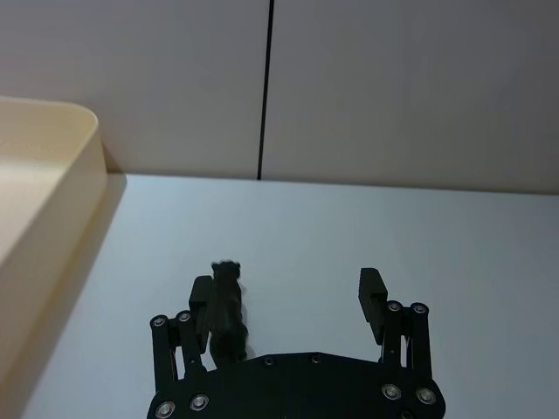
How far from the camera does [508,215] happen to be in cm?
40.8

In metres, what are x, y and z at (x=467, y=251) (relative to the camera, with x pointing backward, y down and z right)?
(-0.360, 0.044, 0.199)

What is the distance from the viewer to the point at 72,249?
11.37 inches

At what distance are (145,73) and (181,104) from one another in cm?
4.3

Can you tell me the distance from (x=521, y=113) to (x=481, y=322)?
233 millimetres

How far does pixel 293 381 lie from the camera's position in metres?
0.108

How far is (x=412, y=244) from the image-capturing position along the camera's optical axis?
1.188ft

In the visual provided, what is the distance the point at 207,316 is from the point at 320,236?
21.7cm

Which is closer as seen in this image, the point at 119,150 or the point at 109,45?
the point at 109,45

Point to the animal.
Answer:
(230, 310)

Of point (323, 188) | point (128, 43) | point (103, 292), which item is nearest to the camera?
point (103, 292)

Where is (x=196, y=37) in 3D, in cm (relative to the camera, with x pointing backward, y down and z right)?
(-30.6, -15.4, -7.3)

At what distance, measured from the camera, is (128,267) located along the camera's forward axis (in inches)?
11.91

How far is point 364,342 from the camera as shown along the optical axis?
274 mm

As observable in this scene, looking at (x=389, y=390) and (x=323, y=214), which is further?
(x=323, y=214)

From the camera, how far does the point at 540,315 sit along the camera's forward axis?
1.001 ft

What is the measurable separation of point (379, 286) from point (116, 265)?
236 mm

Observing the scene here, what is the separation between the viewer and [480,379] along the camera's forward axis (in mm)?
258
